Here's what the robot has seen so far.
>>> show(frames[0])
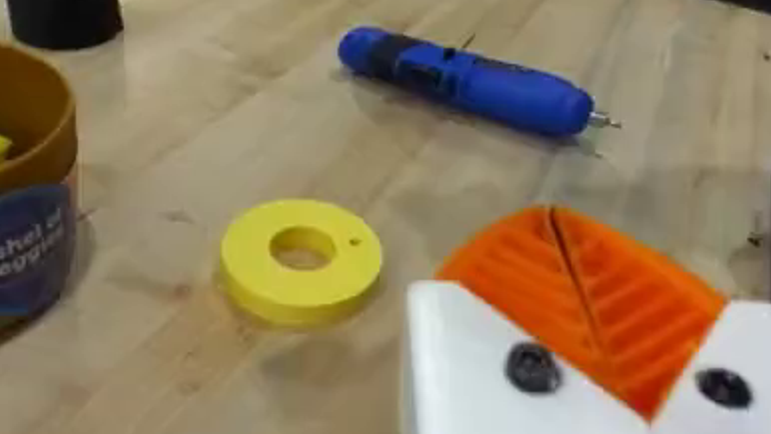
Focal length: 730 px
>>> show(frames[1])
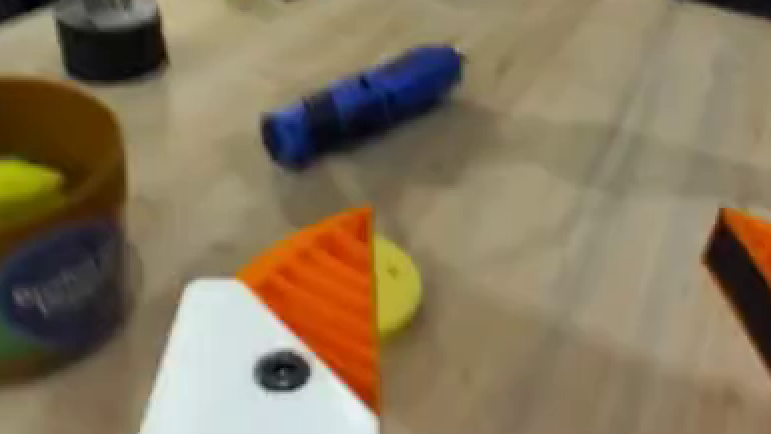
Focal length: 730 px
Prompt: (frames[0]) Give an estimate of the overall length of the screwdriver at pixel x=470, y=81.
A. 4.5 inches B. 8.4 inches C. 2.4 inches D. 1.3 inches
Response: B.

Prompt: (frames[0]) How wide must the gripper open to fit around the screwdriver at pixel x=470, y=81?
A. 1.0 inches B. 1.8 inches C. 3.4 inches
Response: B.

